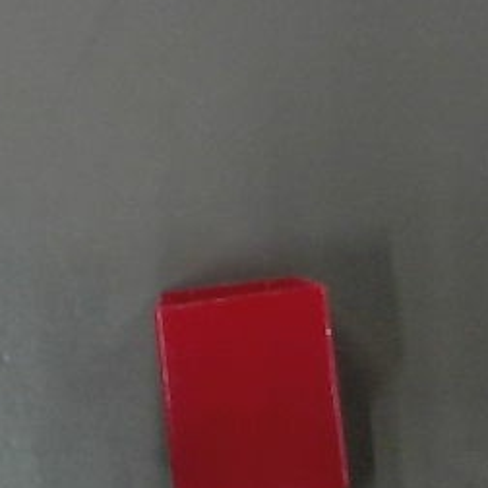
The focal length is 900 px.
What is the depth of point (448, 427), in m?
0.192
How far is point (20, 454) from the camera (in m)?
0.188
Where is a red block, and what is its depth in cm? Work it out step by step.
Location: (248, 372)
Edge pixels: (171, 451), (340, 431)
Span in the image = √((340 − 171)² + (451 − 431)²) = 170 px
Physical span ≈ 3.0 cm
Depth = focal length × physical span / span in the image = 900 × 3.0 / 170 = 15.9 cm
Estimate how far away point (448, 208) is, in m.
0.193
